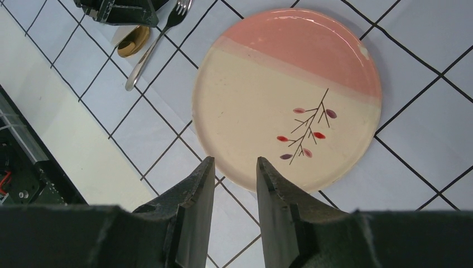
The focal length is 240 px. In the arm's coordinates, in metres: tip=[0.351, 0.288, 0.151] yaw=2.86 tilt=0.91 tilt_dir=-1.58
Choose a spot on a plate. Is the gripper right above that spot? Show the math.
Plate: at (286, 97)
Where the gripper would land: (274, 145)
Offset right in the image ≈ 0.014 m
Offset up in the image ≈ 0.054 m
Image right, in the arm's axes = (cos(yaw), sin(yaw)) = (cos(2.86), sin(2.86)) = (-0.961, 0.278)
Image up, in the arm's axes = (-sin(yaw), cos(yaw)) = (-0.278, -0.961)
Move = offset right × image right + offset up × image up = 0.014 × (-0.961, 0.278) + 0.054 × (-0.278, -0.961) = (-0.028, -0.048) m
New position = tip + move = (0.351, 0.288) + (-0.028, -0.048) = (0.323, 0.240) m
Length of the move = √((-0.028)² + (-0.048)²) = 0.056 m
Lined up (within 0.02 m)? 0.056 ≥ 0.02, so no
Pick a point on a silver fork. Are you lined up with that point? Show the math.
Silver fork: at (179, 11)
Where the gripper would land: (274, 145)
Offset right in the image ≈ -0.127 m
Offset up in the image ≈ 0.173 m
Image right, in the arm's axes = (cos(yaw), sin(yaw)) = (cos(2.86), sin(2.86)) = (-0.961, 0.278)
Image up, in the arm's axes = (-sin(yaw), cos(yaw)) = (-0.278, -0.961)
Move = offset right × image right + offset up × image up = -0.127 × (-0.961, 0.278) + 0.173 × (-0.278, -0.961) = (0.074, -0.202) m
New position = tip + move = (0.351, 0.288) + (0.074, -0.202) = (0.425, 0.086) m
Length of the move = √(0.074² + (-0.202)²) = 0.215 m
Lined up (within 0.02 m)? 0.215 ≥ 0.02, so no
